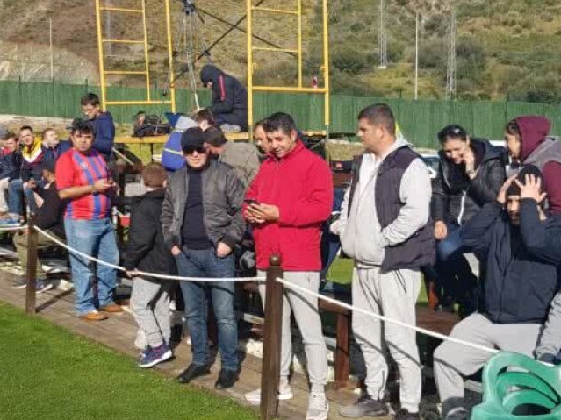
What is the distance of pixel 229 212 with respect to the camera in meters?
6.50

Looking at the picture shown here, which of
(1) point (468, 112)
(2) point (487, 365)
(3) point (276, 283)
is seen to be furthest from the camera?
(1) point (468, 112)

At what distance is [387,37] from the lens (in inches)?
2529

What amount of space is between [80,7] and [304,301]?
221ft

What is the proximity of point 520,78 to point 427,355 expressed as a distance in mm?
46293

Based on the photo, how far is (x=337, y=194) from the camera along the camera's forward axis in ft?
30.9

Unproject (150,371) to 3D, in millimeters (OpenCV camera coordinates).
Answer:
(-1021, 1270, 7080)

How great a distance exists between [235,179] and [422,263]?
169 centimetres

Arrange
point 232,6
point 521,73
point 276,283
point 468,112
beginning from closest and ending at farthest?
point 276,283 → point 468,112 → point 521,73 → point 232,6

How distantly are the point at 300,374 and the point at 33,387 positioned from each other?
200 centimetres

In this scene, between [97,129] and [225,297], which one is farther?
[97,129]

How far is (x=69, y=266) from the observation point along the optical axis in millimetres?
10394

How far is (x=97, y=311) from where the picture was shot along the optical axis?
891cm

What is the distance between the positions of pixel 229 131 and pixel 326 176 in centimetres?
648

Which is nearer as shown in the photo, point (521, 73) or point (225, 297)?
point (225, 297)

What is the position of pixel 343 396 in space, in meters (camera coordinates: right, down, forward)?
(0.45, 1.32, 6.32)

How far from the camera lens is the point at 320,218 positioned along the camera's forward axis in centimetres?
578

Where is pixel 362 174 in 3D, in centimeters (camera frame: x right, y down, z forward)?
(52, -22, 564)

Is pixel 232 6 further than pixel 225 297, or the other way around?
pixel 232 6

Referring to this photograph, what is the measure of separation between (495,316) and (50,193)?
503cm

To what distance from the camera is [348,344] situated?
22.0 feet

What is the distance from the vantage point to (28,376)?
698 cm

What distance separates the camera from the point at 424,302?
9530 mm
